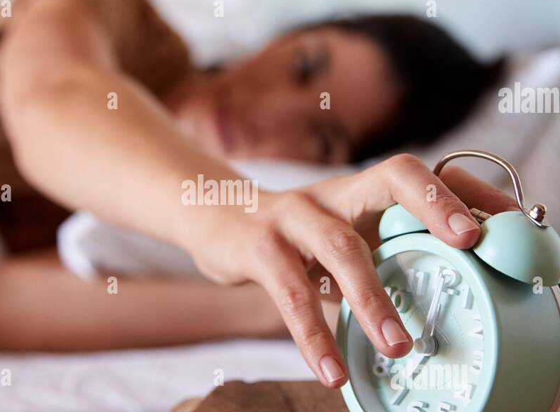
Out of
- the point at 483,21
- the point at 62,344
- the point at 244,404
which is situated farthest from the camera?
the point at 483,21

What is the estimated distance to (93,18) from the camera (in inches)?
43.6

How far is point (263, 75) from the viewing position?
1.32 metres

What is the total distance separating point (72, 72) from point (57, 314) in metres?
0.31

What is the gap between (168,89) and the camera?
57.8 inches

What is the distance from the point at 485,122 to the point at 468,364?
31.7 inches

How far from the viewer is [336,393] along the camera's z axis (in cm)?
54

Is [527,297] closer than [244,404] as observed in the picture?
Yes

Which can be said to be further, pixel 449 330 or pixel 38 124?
pixel 38 124

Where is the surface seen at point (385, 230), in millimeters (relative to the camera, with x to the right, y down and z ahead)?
(60, 14, 456)

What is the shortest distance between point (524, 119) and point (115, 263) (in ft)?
1.97

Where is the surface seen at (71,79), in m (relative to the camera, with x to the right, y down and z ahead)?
(-0.20, -0.12, 0.76)

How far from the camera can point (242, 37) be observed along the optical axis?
2.17 meters

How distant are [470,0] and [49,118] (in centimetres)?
90

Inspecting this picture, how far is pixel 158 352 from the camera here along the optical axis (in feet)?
3.02

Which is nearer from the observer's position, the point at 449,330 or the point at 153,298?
the point at 449,330

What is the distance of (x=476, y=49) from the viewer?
143 centimetres

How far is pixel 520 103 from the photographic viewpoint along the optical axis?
44.6 inches

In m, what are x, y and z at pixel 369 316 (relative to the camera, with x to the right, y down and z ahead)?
(0.05, 0.06, 0.41)

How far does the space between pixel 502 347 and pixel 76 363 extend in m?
0.59

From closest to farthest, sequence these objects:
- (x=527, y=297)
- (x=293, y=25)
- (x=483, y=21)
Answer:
(x=527, y=297) → (x=483, y=21) → (x=293, y=25)

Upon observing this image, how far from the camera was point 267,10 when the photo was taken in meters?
2.89

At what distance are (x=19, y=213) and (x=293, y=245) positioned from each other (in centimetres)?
90
